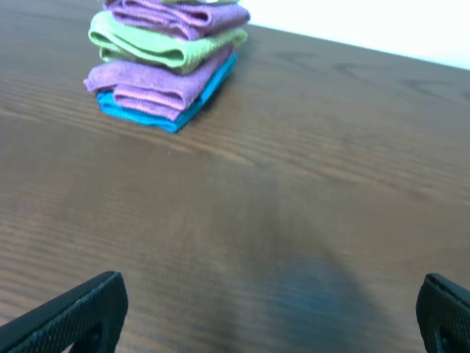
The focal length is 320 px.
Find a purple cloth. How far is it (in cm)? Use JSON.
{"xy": [187, 21], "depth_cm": 30.5}
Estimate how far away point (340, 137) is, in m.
0.372
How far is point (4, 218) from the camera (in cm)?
24.3
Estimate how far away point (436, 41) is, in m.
0.558
